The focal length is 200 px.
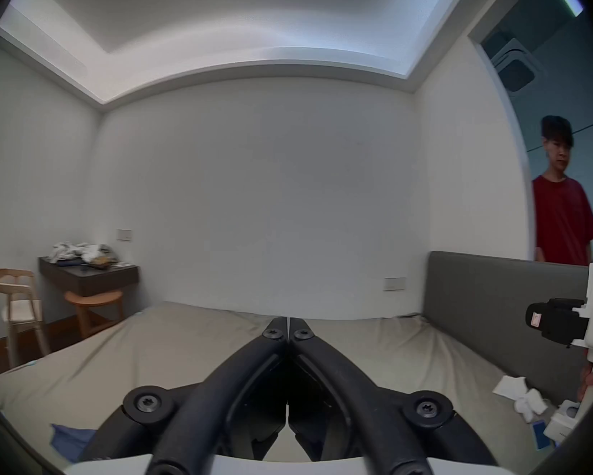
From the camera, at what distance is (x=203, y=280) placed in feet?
4.444

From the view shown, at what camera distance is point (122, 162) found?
1342mm

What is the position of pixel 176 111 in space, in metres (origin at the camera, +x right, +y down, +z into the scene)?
(-1.026, -1.067, 1.331)

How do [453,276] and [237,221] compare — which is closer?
[453,276]

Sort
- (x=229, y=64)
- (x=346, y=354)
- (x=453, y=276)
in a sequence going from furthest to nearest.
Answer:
(x=229, y=64)
(x=453, y=276)
(x=346, y=354)

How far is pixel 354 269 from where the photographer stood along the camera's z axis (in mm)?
1335

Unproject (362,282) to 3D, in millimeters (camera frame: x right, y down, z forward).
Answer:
(447, 311, 1334)

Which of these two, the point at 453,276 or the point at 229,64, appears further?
the point at 229,64

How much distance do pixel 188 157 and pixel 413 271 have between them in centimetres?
187.6

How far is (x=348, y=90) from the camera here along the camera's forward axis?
4.321 ft

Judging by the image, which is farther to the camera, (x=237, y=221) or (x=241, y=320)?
(x=237, y=221)

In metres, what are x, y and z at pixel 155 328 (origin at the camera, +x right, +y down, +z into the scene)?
(-0.792, 0.531, 0.913)

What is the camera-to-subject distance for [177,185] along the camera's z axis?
1.346m

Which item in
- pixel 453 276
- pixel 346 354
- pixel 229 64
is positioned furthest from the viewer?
pixel 229 64

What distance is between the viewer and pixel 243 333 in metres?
1.064

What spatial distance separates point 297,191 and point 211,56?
1461 mm

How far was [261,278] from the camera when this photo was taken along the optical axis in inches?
53.05

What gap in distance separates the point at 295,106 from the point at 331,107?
26.9 centimetres

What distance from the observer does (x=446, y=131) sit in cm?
102.8

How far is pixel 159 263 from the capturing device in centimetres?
135.8

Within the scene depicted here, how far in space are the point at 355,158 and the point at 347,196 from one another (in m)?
0.283

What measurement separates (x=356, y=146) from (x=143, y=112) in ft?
6.398

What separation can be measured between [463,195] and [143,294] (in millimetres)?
2440
